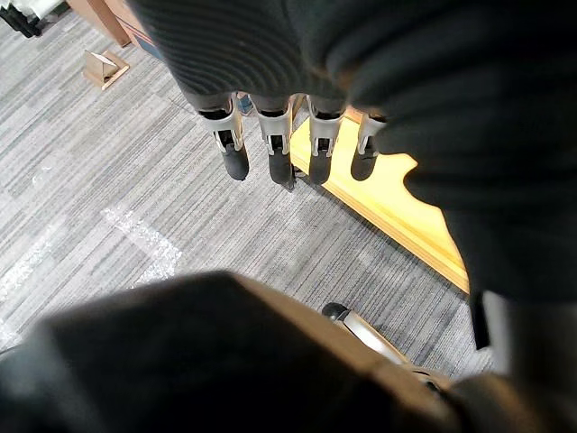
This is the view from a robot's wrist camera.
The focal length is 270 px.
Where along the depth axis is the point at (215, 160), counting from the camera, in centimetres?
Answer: 69.5 centimetres
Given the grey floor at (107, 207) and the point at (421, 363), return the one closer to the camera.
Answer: the point at (421, 363)
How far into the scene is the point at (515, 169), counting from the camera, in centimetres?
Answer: 4.8 centimetres
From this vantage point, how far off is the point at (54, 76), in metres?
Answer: 0.824 metres
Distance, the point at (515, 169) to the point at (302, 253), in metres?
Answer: 0.561 metres
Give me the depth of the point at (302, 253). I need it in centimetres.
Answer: 60.3 centimetres
